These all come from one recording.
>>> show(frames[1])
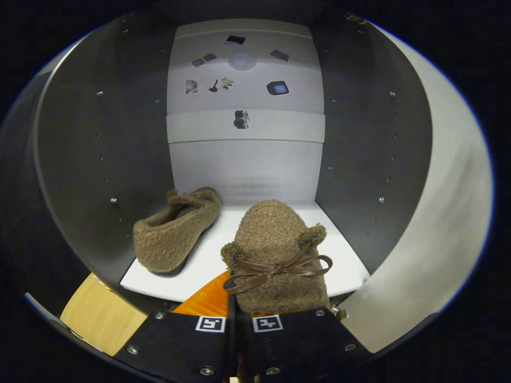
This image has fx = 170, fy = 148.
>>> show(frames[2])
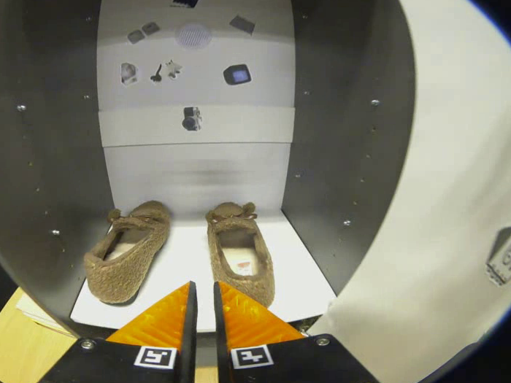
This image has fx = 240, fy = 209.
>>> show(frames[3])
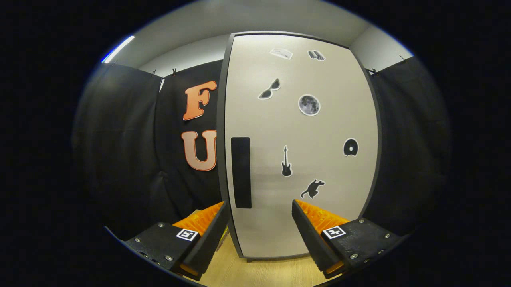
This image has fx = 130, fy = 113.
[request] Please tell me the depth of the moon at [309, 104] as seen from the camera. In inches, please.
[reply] 9.6 inches
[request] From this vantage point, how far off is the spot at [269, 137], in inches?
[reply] 10.0 inches
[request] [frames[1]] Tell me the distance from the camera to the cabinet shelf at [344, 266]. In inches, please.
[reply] 7.9 inches
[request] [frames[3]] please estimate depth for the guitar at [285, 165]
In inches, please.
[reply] 10.1 inches
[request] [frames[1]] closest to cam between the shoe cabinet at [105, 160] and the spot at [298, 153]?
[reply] The shoe cabinet at [105, 160]
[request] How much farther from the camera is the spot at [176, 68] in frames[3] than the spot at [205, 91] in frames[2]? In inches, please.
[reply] 16.8 inches
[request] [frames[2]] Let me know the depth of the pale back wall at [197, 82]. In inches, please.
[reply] 13.8 inches
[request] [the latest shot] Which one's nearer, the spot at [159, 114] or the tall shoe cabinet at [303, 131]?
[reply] The tall shoe cabinet at [303, 131]
